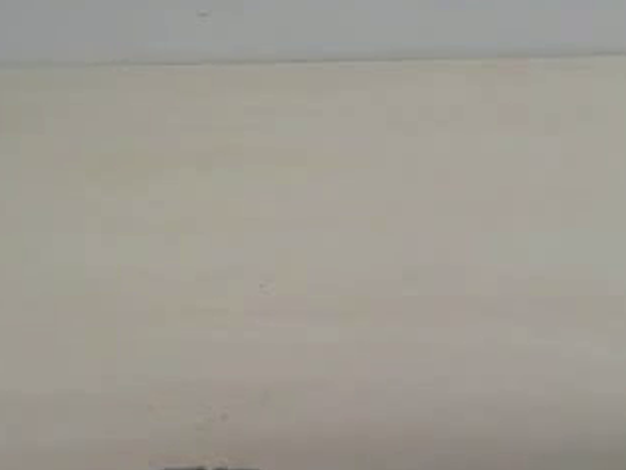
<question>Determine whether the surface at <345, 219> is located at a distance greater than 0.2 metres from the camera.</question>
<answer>yes</answer>
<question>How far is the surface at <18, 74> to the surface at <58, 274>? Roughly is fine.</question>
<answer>roughly 0.24 metres</answer>
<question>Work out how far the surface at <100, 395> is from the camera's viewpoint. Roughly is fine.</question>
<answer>roughly 0.38 metres</answer>
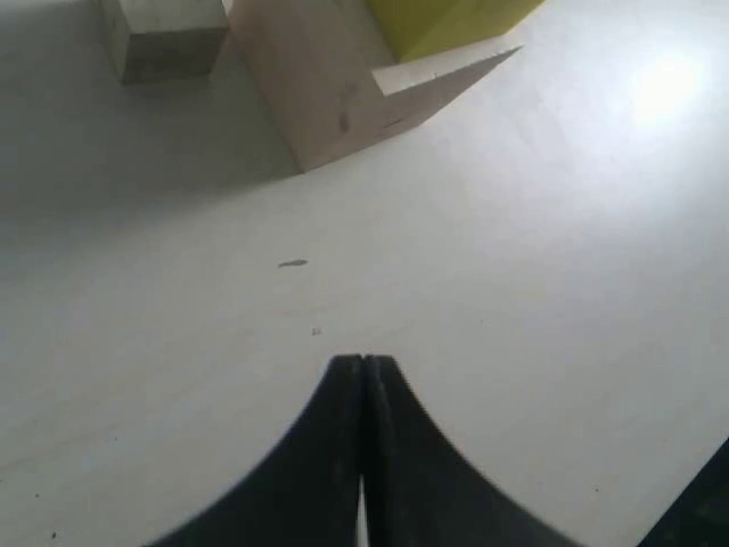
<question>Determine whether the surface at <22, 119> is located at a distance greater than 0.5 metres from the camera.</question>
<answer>no</answer>
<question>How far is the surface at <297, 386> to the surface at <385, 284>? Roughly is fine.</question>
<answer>roughly 0.06 metres</answer>
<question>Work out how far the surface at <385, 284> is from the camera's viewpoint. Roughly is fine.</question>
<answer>roughly 0.27 metres</answer>
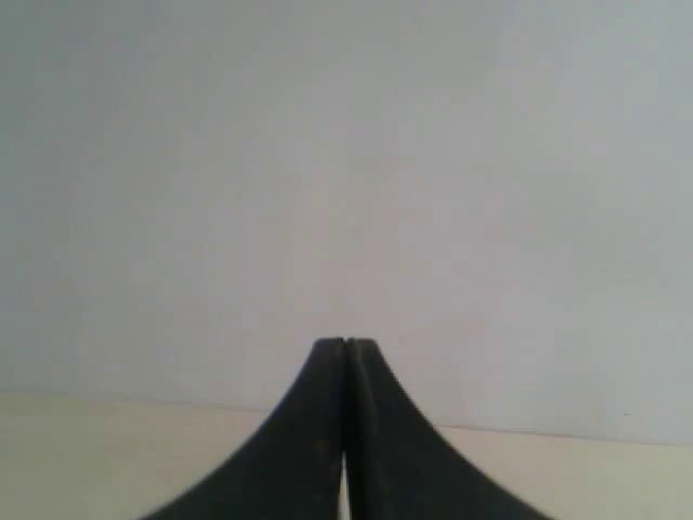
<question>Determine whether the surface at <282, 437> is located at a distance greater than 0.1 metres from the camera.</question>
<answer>no</answer>
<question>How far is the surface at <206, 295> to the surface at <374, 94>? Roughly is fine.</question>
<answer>roughly 0.32 metres</answer>
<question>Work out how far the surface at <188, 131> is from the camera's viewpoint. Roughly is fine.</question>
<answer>roughly 0.62 metres</answer>
